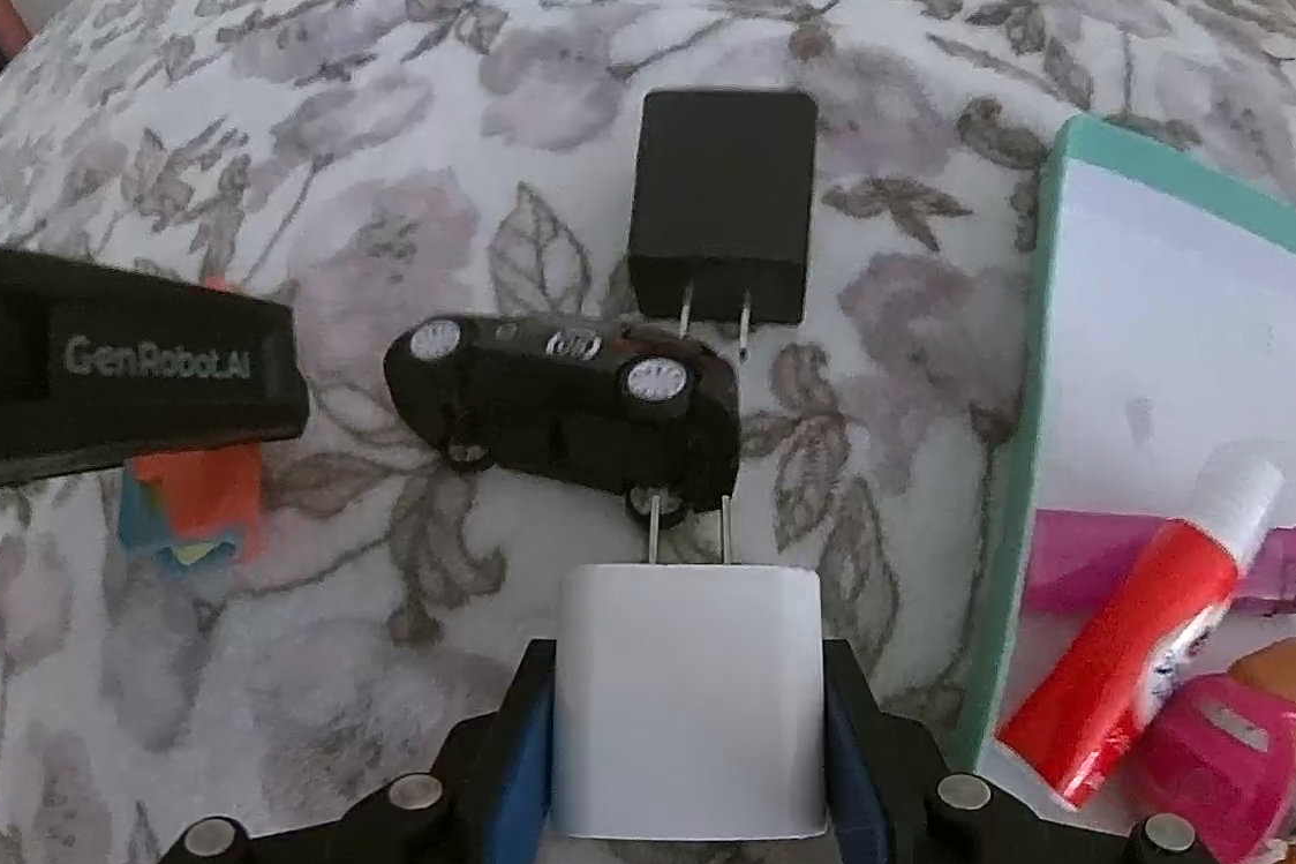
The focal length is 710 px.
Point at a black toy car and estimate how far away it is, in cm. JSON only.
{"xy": [571, 410], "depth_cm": 12.7}
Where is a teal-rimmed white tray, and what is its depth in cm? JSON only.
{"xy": [1037, 407], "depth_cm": 11.8}
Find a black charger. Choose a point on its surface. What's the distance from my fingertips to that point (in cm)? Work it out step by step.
Where the fingertips would meet: at (686, 667), depth ≈ 12.9 cm
Black charger: at (726, 225), depth ≈ 14.1 cm
Forward = object depth - fingertip depth = 14.1 - 12.9 = 1.2 cm
Right of the fingertips ≈ 0.9 cm
Down from the fingertips ≈ -8.8 cm
Straight-line distance = √(forward² + right² + down²) = √(1.2² + 0.9² + (-8.8)²) = 8.9 cm
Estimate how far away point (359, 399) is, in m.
0.164
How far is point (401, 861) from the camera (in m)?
0.065
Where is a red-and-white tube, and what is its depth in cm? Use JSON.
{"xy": [1147, 640], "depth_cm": 9.8}
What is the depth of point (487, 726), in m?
0.093
